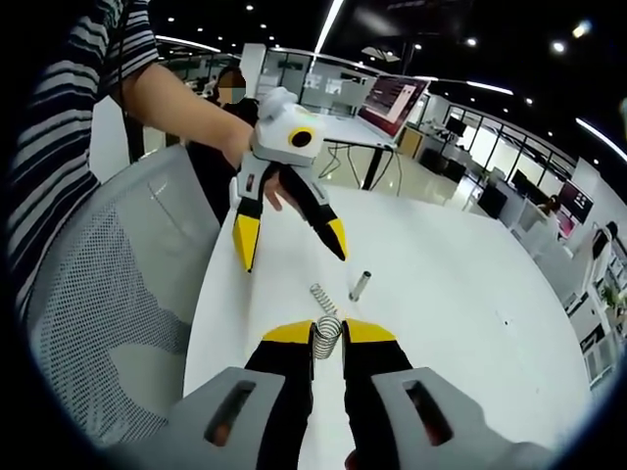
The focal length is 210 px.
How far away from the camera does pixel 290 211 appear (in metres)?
0.447

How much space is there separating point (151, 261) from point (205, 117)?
7.95 inches

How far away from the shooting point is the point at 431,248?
454 mm

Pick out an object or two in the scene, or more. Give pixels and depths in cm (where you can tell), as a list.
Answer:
- mesh chair [109, 305]
- held spring [325, 334]: 11.5 cm

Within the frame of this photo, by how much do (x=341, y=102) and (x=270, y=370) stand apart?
226.16 inches

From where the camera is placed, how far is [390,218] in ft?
1.695

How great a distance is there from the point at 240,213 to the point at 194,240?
18.2 cm

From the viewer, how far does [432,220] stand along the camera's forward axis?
22.74 inches

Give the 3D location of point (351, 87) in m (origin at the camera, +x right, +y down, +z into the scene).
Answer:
(0.763, -3.747, 4.404)

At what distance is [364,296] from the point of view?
1.008 feet

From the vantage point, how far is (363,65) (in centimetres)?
402.6

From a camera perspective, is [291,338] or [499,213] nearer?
[291,338]

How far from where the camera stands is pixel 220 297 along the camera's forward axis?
0.250m

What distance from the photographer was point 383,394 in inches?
1.77

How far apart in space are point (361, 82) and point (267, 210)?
557.4cm

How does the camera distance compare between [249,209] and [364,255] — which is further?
[364,255]

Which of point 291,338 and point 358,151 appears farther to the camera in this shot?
point 358,151

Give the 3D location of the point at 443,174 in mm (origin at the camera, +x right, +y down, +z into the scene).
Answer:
(2889, -1366, 4205)
